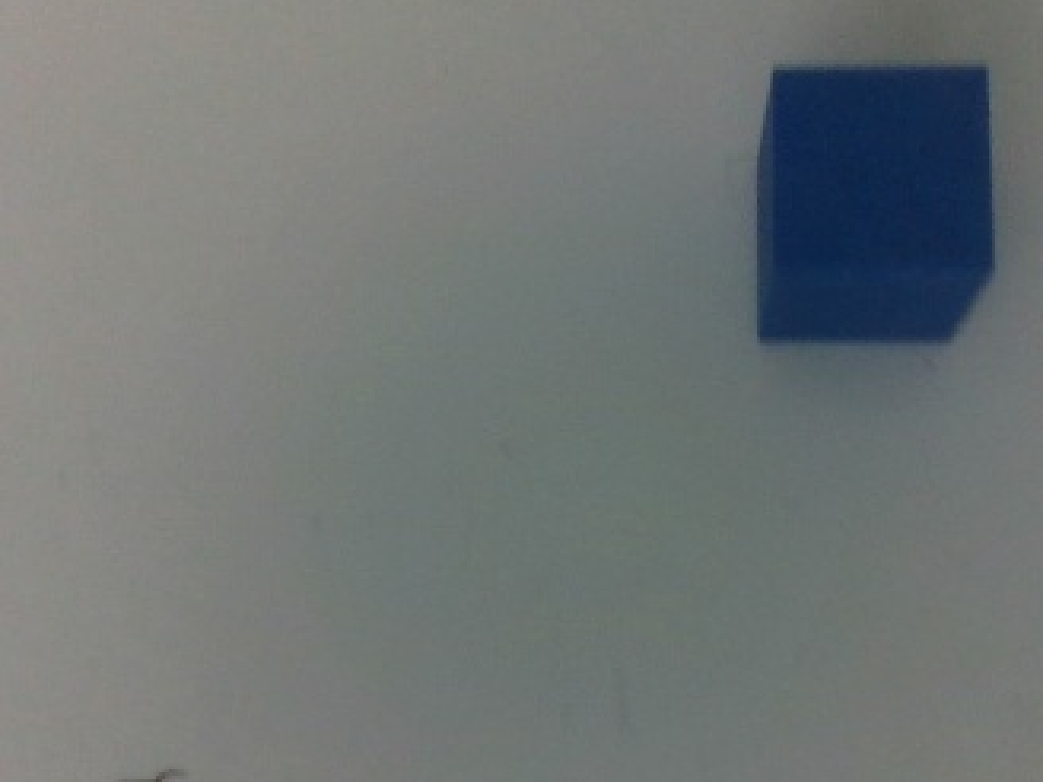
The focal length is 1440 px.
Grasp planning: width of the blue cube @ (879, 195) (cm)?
5.1 cm.

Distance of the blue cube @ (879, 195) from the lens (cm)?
32.3 cm.

